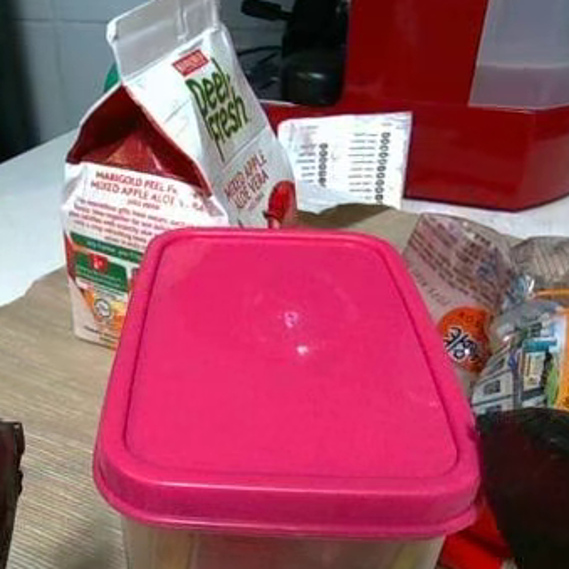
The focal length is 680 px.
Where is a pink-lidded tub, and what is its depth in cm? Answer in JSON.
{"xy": [291, 459], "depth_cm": 10.3}
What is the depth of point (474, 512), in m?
0.101
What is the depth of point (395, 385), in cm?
11.7
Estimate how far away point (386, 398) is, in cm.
11.4
